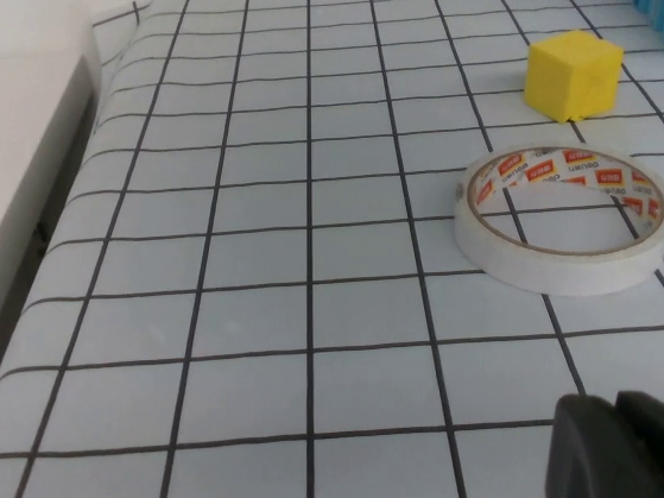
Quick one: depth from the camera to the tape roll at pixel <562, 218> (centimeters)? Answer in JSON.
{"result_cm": 34.3}
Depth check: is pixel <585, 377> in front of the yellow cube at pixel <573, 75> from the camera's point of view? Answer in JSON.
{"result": true}
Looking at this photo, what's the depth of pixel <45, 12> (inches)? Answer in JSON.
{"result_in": 25.0}
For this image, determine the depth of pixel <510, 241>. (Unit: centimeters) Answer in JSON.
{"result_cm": 30.2}
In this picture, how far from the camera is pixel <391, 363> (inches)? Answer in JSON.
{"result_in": 10.9}
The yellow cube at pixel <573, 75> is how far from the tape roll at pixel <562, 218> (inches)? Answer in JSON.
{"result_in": 3.7}
